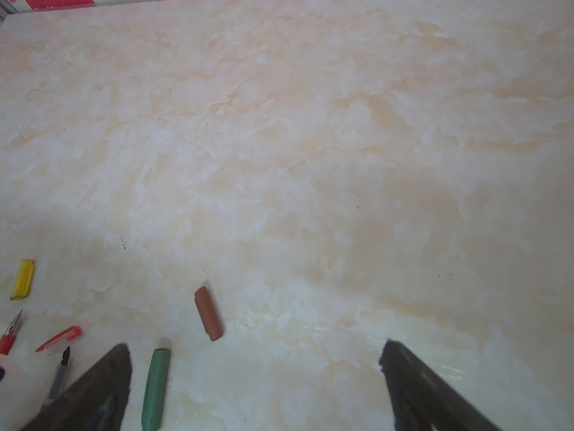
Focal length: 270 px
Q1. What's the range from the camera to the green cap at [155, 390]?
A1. 21.4 cm.

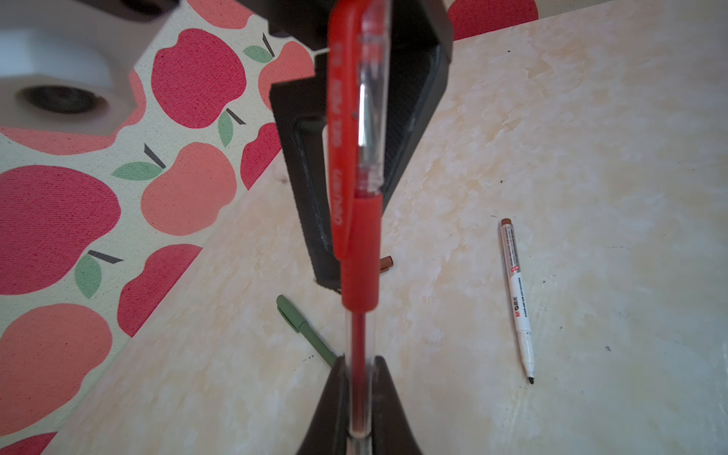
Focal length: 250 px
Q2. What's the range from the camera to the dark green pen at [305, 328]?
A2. 28.2 cm.

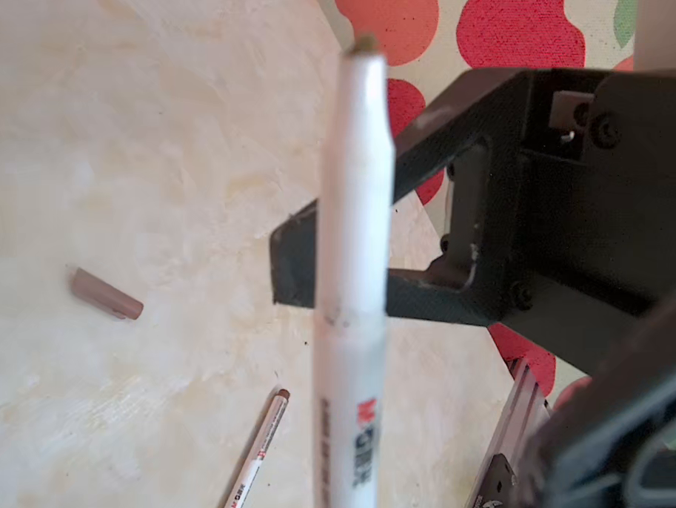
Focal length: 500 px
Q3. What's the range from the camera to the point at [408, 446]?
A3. 46.1 cm.

